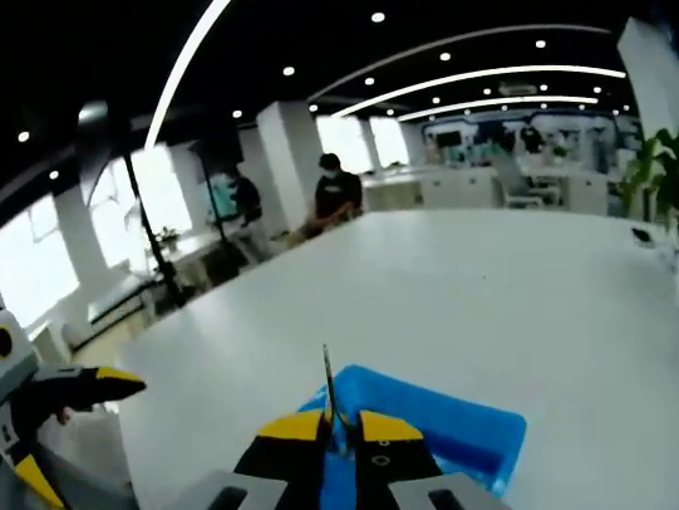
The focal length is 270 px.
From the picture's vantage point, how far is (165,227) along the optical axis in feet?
8.60

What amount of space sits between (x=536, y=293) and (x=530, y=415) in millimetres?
235

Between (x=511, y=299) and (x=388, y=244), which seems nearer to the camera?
(x=511, y=299)

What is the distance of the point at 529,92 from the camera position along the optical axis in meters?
3.37

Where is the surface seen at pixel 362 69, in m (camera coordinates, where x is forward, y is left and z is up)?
(3.288, -0.336, 2.810)

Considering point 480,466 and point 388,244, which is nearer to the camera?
point 480,466

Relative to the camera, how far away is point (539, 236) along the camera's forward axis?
1.759ft

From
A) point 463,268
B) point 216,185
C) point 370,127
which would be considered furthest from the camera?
point 370,127

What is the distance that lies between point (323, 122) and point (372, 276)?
5.07m

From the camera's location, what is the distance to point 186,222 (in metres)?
3.57

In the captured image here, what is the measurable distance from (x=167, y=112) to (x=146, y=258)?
3409mm

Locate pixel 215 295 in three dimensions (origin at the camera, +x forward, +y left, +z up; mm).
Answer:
(688, 353, -110)

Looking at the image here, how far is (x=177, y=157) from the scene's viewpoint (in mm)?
3396

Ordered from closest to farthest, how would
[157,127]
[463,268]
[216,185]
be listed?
[463,268] → [216,185] → [157,127]

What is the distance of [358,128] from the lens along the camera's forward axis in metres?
5.41

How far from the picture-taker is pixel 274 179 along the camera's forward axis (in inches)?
165.25

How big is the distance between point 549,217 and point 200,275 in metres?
2.82

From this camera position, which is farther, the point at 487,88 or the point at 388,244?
the point at 487,88

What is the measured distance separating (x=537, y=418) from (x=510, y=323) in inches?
6.20

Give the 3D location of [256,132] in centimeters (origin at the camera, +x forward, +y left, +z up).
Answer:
(423.3, 145.8, 221.5)

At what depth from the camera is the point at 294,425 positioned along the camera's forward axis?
0.08 meters

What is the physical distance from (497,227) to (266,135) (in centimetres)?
406.9

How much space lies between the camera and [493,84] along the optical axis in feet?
12.67
